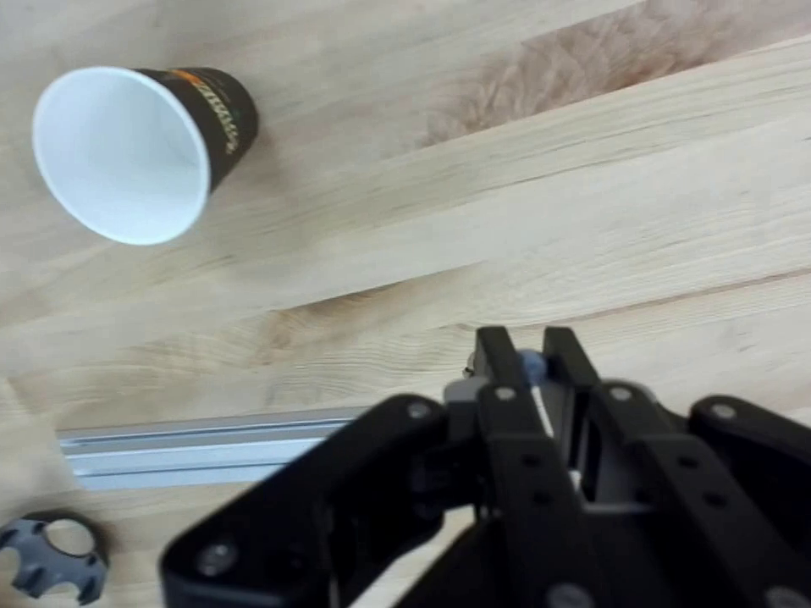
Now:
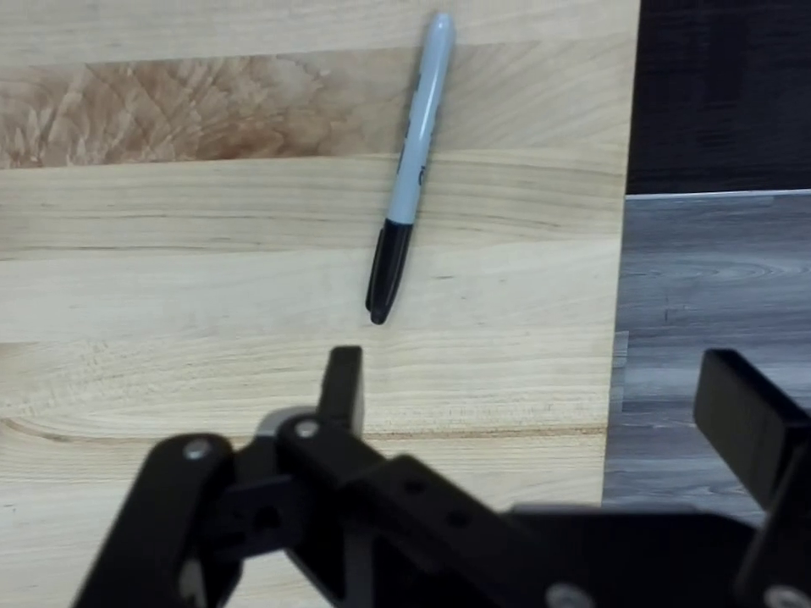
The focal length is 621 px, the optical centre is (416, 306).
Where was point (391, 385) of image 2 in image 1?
[766, 237]
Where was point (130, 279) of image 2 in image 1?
[554, 198]
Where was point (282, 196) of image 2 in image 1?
[673, 104]
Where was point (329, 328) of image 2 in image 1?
[713, 201]
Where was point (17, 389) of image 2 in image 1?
[469, 300]
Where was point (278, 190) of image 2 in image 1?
[670, 100]
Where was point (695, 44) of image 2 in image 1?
out of view
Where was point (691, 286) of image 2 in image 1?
out of view
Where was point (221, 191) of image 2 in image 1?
[624, 112]
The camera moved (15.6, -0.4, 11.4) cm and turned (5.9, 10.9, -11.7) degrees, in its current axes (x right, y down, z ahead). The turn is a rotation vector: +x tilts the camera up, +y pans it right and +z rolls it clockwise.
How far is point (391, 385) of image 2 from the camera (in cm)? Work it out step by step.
In image 1: (766, 237)
Lens distortion: small
Without the rotation = (766, 237) rotated by (-5.9, -10.9, 11.7) degrees = (624, 359)
Shift in x = 624 - 391 = 233 px
Pixels from centre = 624 - 416 = 208 px
Depth = (focal length × move right - pixels from centre × move ahead) / shift = (621 × 15.6 - 208 × 11.4) / 233 = (9687.6 - 2371.2) / 233 = 7316.4 / 233 = 31.4 cm
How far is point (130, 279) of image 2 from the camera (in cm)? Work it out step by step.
In image 1: (554, 198)
Lens distortion: small
Without the rotation = (554, 198) rotated by (-5.9, -10.9, 11.7) degrees = (445, 282)
Shift in x = 445 - 130 = 315 px
Pixels from centre = 445 - 416 = 29 px
Depth = (focal length × move right - pixels from centre × move ahead) / shift = (621 × 15.6 - 29 × 11.4) / 315 = (9687.6 - 330.6) / 315 = 9357 / 315 = 29.7 cm
